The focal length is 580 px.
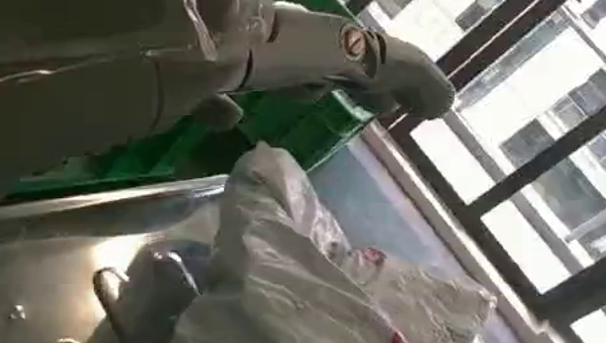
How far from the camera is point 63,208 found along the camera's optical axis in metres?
0.40

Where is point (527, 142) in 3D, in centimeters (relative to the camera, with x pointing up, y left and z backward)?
(13.7, -105.9, -271.6)

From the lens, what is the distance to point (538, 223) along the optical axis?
274.1 centimetres

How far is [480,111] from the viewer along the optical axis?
280.6cm

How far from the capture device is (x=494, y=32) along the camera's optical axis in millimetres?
2720

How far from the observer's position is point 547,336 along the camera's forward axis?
2.60 meters

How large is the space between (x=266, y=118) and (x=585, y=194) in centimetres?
246.9

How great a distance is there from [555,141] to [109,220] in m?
2.58

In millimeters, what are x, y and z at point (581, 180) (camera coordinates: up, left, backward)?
(-40, -1276, -2639)

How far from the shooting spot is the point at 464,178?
9.386 feet

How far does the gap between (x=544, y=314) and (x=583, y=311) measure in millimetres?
170

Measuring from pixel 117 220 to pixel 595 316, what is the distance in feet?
9.07

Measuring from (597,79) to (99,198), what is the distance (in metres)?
2.61

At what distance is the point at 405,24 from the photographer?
9.648 feet

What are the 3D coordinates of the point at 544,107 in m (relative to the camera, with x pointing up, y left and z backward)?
(0.296, -1.122, -2.663)

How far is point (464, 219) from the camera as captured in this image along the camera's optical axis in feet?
9.31

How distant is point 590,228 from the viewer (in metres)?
2.64

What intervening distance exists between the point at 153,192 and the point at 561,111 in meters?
2.54
